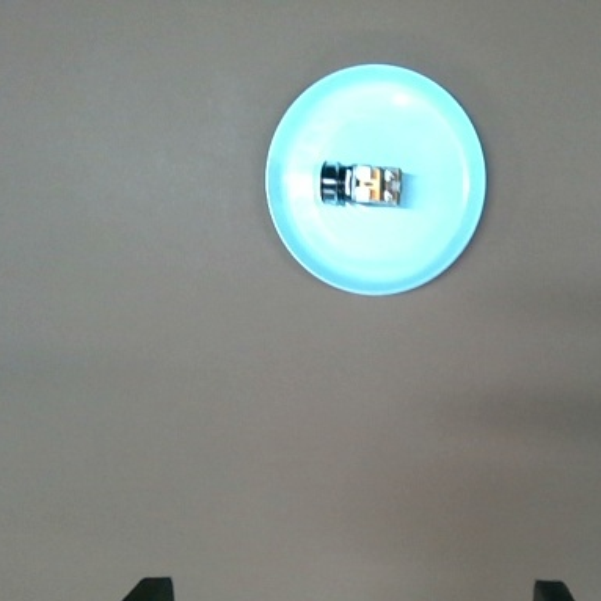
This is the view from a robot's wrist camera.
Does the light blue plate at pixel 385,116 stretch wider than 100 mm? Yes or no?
yes
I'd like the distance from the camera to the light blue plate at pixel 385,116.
50.7 cm
